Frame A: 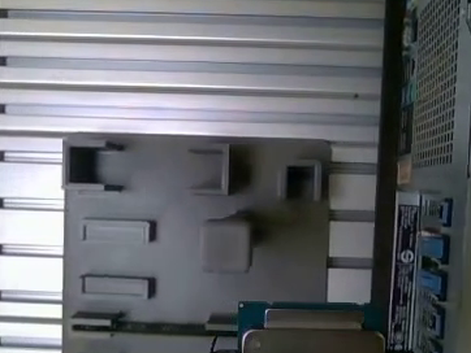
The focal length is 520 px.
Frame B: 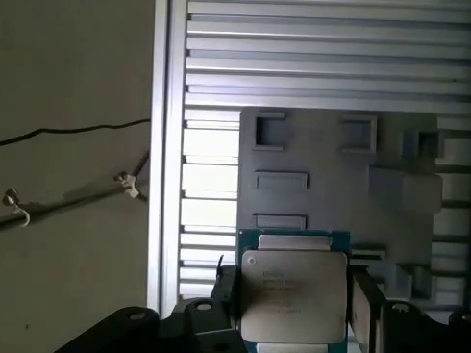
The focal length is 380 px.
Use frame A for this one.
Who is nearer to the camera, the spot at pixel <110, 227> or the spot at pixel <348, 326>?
The spot at pixel <348, 326>

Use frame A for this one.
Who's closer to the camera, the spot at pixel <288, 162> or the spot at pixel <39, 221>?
The spot at pixel <288, 162>

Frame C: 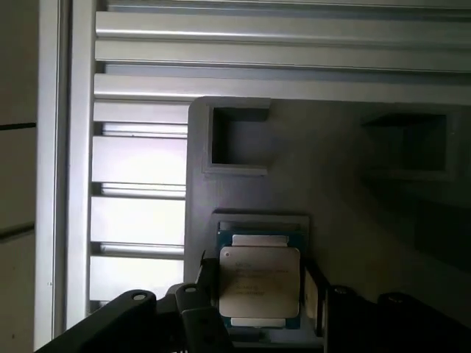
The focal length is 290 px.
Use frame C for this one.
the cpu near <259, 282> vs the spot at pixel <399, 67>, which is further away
The spot at pixel <399, 67>

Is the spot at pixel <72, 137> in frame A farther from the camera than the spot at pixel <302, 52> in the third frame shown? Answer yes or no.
Yes

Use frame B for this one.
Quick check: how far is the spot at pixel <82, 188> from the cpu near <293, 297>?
1.278 meters

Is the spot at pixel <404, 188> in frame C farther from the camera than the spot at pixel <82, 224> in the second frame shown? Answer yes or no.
No

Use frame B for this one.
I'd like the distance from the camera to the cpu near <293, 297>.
0.154 meters

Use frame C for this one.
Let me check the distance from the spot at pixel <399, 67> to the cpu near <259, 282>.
0.159 meters

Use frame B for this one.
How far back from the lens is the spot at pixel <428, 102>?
0.403 meters

